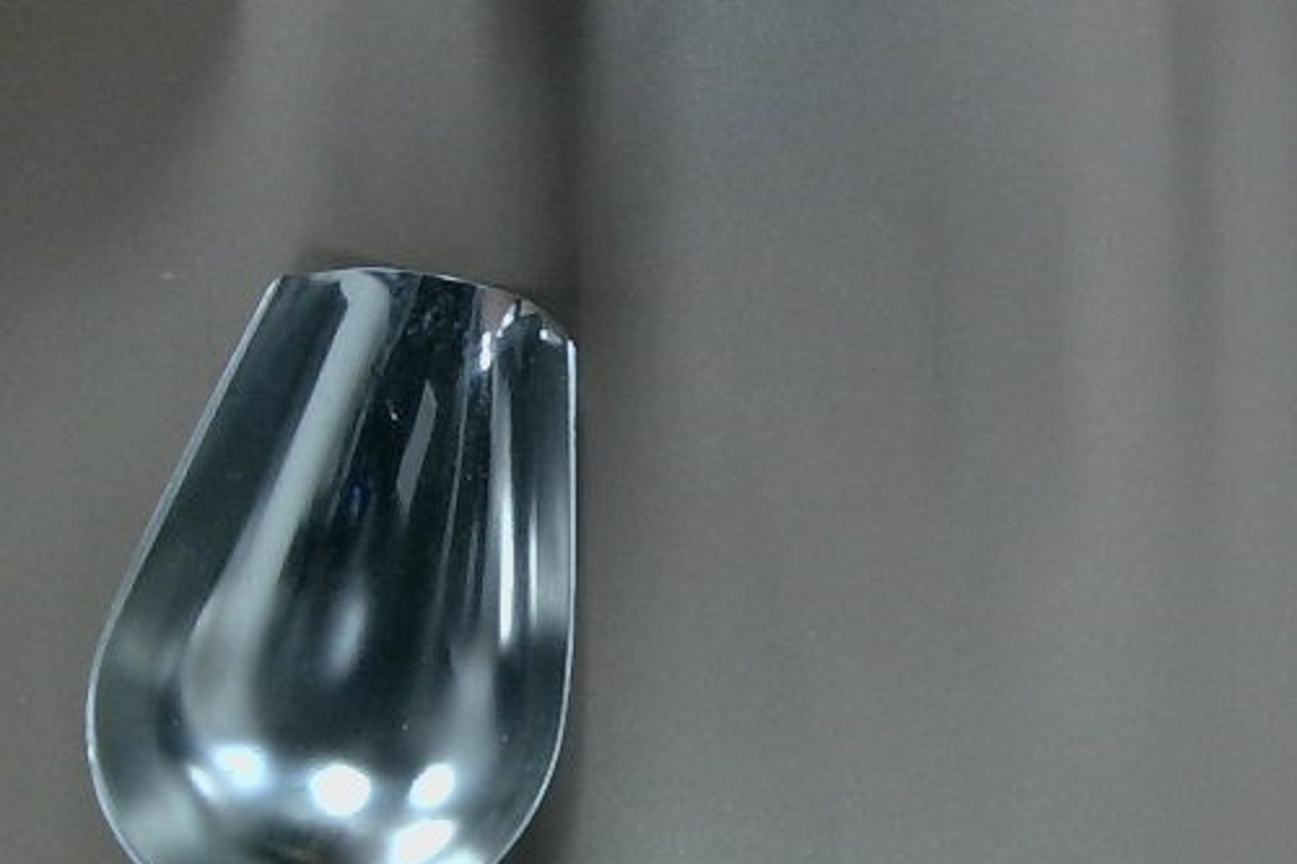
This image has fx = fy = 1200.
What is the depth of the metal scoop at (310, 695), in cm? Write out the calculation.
Physical span ≈ 10.0 cm
Endpoints: (88, 680), (567, 714)
Span in the image = √((567 − 88)² + (714 − 680)²) = 480 px
Distance from the camera = focal length × physical span / span in the image = 1200 × 10.0 / 480 = 25.0 cm
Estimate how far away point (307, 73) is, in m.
0.29
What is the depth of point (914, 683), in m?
0.29
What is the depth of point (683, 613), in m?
0.29
